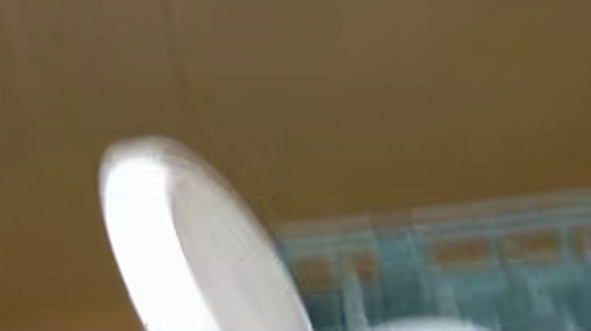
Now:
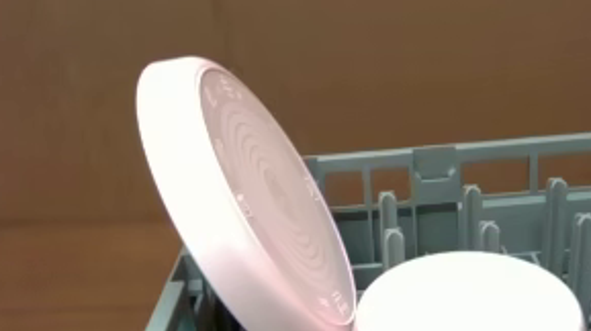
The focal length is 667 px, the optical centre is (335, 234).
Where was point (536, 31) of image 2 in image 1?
[490, 115]
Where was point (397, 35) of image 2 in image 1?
[359, 121]
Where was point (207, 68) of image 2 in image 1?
[175, 167]
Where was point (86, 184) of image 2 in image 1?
[55, 271]
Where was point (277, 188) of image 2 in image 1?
[244, 280]
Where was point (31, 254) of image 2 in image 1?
out of view
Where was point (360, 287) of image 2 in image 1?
out of view
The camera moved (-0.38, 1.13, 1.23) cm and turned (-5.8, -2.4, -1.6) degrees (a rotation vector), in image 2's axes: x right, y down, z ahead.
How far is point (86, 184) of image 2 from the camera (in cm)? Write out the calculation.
In image 1: (55, 271)
Lens distortion: small
Corrected for the turn = (55, 271) rotated by (5.8, 2.4, 1.6) degrees = (87, 196)
Disparity in y = 196 − 184 = 12 px
Pixels from centre = 196 − 234 = -38 px
Depth = (focal length × move down − pixels from centre × move ahead) / disparity = (667 × 1.13 − (-38) × 1.23) / 12 = (753.71 − (-46.74)) / 12 = 800.45 / 12 = 66.7 cm
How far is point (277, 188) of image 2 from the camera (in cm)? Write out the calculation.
In image 1: (244, 280)
Lens distortion: small
Corrected for the turn = (244, 280) rotated by (5.8, 2.4, 1.6) degrees = (272, 210)
Disparity in y = 210 − 188 = 22 px
Pixels from centre = 210 − 234 = -24 px
Depth = (focal length × move down − pixels from centre × move ahead) / disparity = (667 × 1.13 − (-24) × 1.23) / 22 = (753.71 − (-29.52)) / 22 = 783.23 / 22 = 35.6 cm
